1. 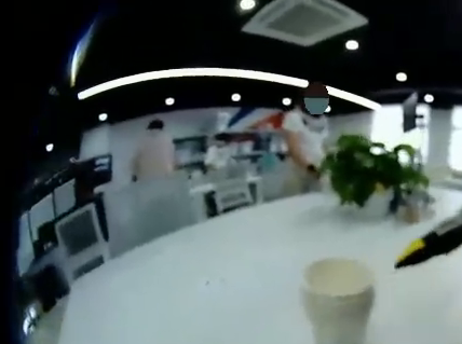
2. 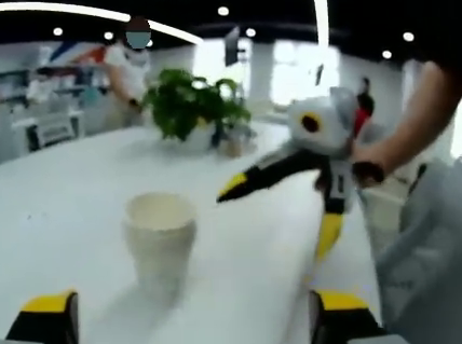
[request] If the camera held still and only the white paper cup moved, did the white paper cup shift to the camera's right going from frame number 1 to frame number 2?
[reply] no
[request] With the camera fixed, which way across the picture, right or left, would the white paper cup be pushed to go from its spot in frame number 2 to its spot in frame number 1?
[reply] right
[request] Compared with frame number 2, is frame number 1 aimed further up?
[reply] yes
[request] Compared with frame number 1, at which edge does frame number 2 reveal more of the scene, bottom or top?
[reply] bottom
